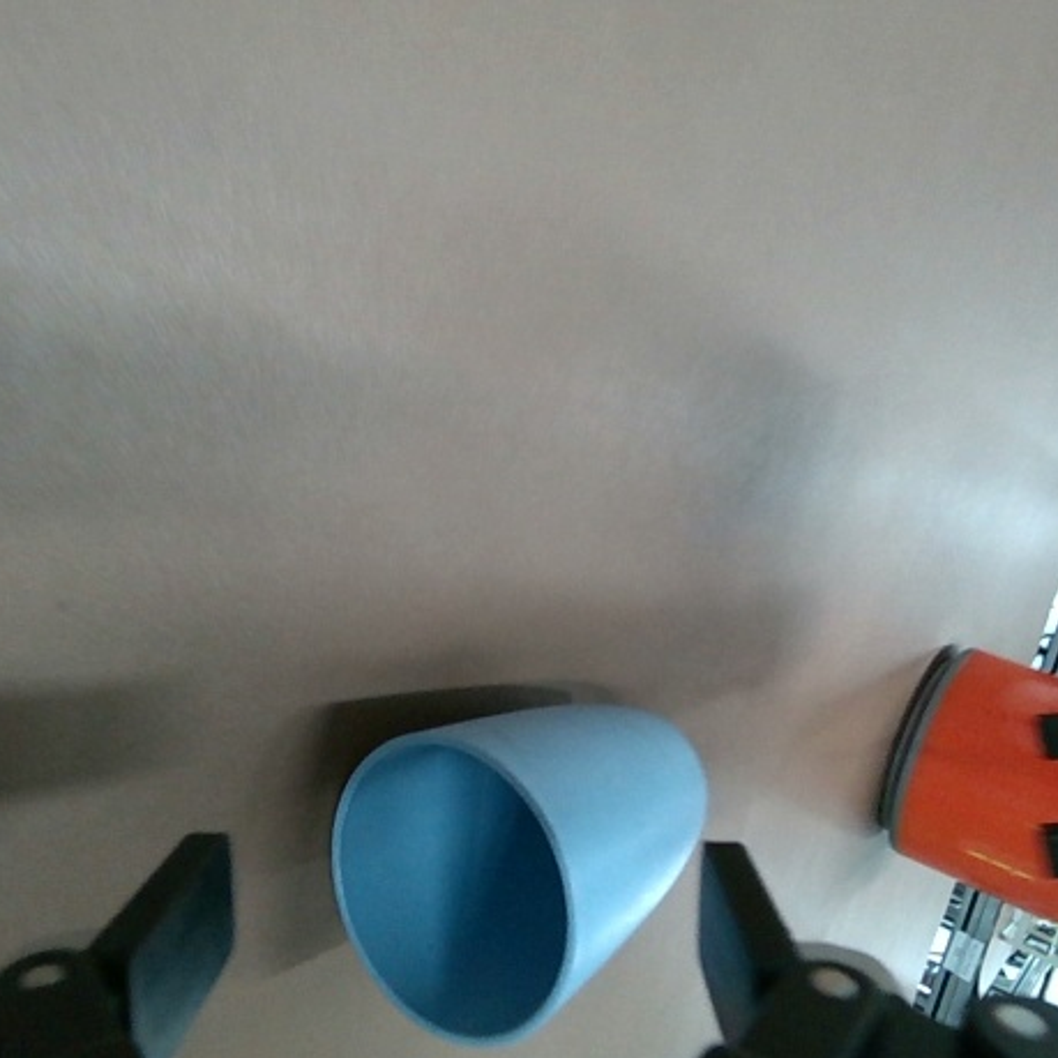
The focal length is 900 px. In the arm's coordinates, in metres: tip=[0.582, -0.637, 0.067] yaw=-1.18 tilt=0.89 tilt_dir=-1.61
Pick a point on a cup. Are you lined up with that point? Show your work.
Cup: at (575, 842)
Where the gripper would land, going straight down: (243, 747)
Gap right in the image ≈ 0.036 m
Gap up in the image ≈ -0.013 m
Image right, in the arm's axes = (cos(yaw), sin(yaw)) = (cos(-1.18), sin(-1.18)) = (0.381, -0.925)
Image up, in the arm's axes = (-sin(yaw), cos(yaw)) = (0.925, 0.381)
Move = gap right × image right + gap up × image up = 0.036 × (0.381, -0.925) + (-0.013) × (0.925, 0.381) = (0.002, -0.038) m
New position = tip + move = (0.582, -0.637) + (0.002, -0.038) = (0.584, -0.675) m
Distance to move = √(0.002² + (-0.038)²) = 0.038 m
Lined up (within 0.02 m)? 0.038 ≥ 0.02, so no
